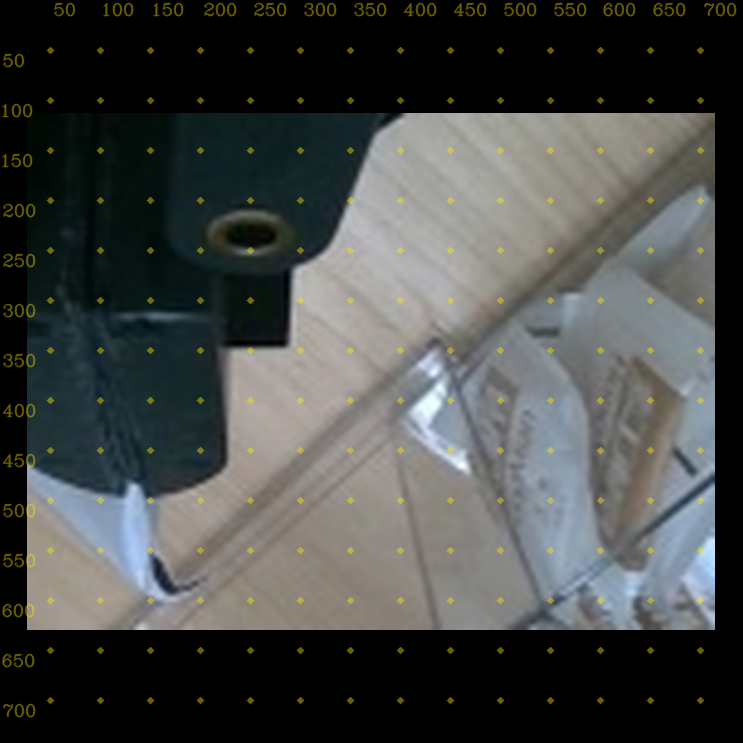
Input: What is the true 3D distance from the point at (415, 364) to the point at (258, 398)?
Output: Approx. 0.043 meters.
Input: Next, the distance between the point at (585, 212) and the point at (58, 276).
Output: Approx. 0.213 meters.
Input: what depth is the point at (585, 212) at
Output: Approx. 0.275 meters.
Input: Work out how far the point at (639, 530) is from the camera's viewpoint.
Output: Approx. 0.237 meters.
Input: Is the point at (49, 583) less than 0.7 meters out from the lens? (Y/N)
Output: Y.
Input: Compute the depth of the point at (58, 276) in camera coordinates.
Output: Approx. 0.078 meters.
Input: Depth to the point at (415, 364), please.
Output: Approx. 0.285 meters.
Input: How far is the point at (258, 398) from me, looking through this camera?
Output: Approx. 0.288 meters.
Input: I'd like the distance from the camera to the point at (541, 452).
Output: Approx. 0.254 meters.
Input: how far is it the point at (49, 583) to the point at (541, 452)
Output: Approx. 0.154 meters.
